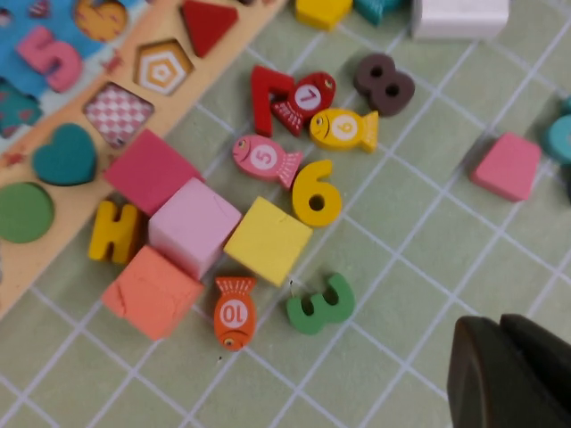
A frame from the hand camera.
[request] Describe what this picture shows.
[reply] Colorful toy numbers, fish and blocks are scattered on a pale green tiled surface beside a puzzle board, with a dark object at the lower right edge.
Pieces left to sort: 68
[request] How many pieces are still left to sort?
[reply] 68 pieces
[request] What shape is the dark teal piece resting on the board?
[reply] A heart
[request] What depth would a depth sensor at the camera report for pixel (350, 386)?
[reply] 301 mm
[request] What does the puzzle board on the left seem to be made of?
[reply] Wood
